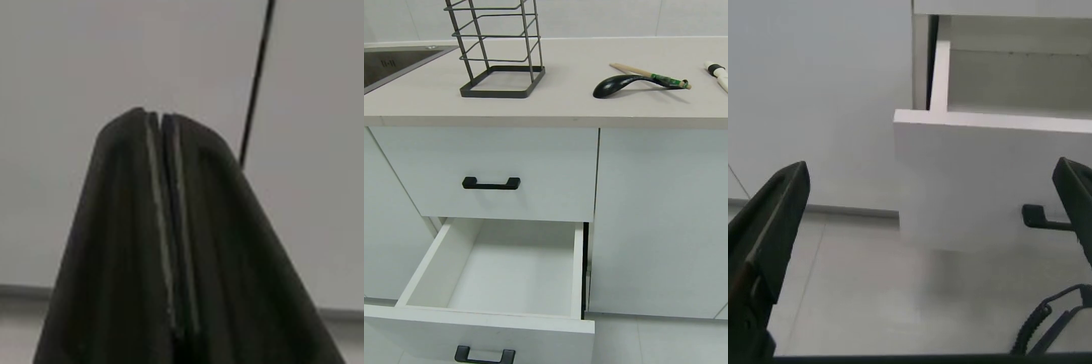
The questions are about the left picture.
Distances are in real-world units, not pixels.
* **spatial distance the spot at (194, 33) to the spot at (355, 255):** 26.8 centimeters
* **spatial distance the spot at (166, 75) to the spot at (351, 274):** 27.3 centimeters
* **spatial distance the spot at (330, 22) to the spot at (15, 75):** 19.1 centimeters
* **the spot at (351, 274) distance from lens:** 64.7 centimeters
